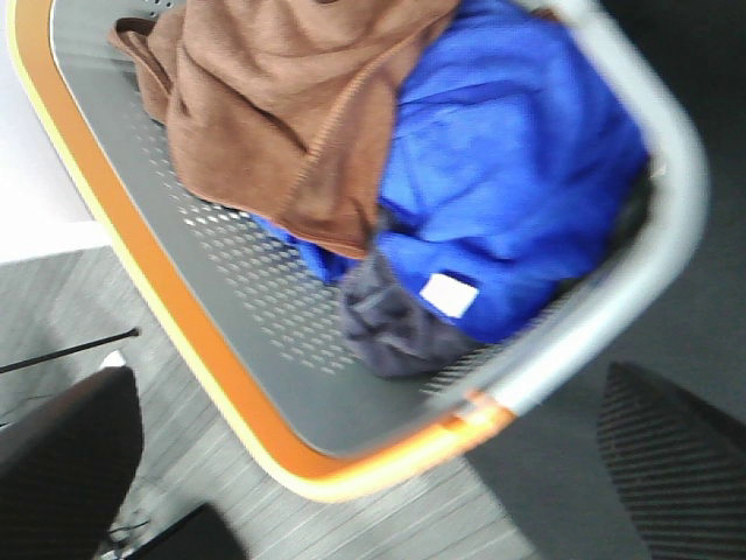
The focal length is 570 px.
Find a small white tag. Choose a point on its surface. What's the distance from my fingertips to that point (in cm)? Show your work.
Where the fingertips would meet: at (370, 405), depth ≈ 12.1 cm
Small white tag: at (449, 295), depth ≈ 36.0 cm
Ahead = object depth - fingertip depth = 36.0 - 12.1 = 23.9 cm
Right of the fingertips ≈ 4.9 cm
Down from the fingertips ≈ -0.6 cm
Total distance = √(ahead² + right² + down²) = √(23.9² + 4.9² + (-0.6)²) = 24.4 cm
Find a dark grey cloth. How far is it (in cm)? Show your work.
Location: (385, 328)
Edges: (341, 282), (439, 370)
Span in the image = √((439 - 341)² + (370 - 282)²) = 132 px
Actual span ≈ 9.5 cm
Depth = focal length × actual span / span in the image = 570 × 9.5 / 132 = 41.0 cm
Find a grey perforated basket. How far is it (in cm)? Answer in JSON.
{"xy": [351, 443], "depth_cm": 31.4}
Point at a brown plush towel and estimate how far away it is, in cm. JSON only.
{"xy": [281, 117], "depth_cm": 39.1}
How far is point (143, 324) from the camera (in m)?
2.080
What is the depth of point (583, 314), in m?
0.210
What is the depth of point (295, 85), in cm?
35.9
